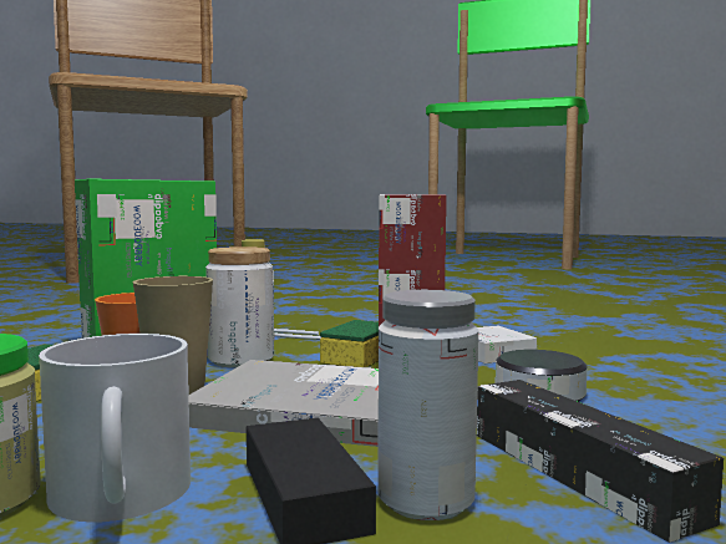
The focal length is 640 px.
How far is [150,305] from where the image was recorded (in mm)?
569

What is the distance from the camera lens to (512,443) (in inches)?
18.41

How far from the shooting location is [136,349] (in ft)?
1.465

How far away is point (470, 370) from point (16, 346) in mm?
270

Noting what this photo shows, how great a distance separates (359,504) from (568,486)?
152 millimetres

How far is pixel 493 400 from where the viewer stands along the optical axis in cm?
48.5

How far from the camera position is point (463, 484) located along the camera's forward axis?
0.374m

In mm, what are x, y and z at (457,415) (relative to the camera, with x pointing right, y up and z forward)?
(54, -82, 366)

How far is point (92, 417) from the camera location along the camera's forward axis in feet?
1.198

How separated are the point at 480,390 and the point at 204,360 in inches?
10.37

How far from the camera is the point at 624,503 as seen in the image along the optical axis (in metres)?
0.377

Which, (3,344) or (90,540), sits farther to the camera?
(3,344)

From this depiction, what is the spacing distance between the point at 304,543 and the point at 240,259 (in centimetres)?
40.0

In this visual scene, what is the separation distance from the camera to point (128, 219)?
73.3 centimetres

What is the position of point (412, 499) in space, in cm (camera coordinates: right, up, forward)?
(2.9, -13.2, 36.9)
